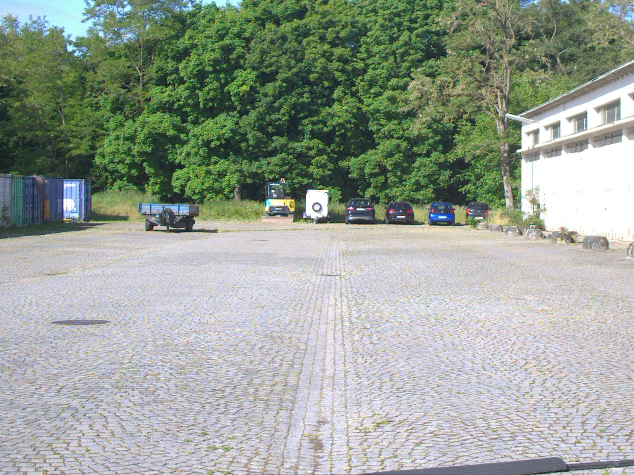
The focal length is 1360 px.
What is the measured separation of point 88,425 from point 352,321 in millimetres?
8614

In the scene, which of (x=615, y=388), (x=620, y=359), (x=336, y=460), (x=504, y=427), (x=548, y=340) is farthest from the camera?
(x=548, y=340)

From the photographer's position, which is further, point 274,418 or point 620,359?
point 620,359

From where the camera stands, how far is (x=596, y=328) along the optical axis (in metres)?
15.3

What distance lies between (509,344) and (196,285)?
10.5m

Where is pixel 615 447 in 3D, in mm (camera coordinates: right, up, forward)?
(1817, -1274, 8251)

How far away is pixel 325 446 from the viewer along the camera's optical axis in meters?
8.77

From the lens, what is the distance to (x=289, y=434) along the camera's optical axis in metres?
9.07

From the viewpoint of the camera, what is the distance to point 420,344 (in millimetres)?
14383

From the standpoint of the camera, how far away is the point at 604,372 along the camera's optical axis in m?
11.6

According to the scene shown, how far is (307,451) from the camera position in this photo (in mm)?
8585

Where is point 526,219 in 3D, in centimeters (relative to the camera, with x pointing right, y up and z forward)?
(964, 82, 6227)

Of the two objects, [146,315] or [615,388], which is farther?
[146,315]

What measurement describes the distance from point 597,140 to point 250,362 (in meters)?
41.4

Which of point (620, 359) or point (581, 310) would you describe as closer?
point (620, 359)

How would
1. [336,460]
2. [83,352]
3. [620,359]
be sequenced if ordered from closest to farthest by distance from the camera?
[336,460] < [620,359] < [83,352]

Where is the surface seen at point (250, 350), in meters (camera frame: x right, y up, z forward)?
(-0.67, -1.13, 13.62)

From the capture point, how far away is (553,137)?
2439 inches

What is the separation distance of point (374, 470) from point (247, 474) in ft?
2.44

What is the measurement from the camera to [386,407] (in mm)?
10189

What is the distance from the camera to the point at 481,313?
58.4 feet

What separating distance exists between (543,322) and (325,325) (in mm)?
2712

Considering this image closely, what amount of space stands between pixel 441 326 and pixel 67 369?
18.5ft
